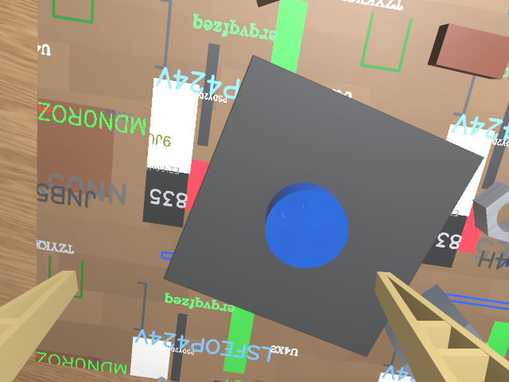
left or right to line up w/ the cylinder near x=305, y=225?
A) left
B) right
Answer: B)
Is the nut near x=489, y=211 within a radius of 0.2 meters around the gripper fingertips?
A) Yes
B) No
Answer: B)
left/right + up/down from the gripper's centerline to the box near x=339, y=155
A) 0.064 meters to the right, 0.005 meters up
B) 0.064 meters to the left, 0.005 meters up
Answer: A)
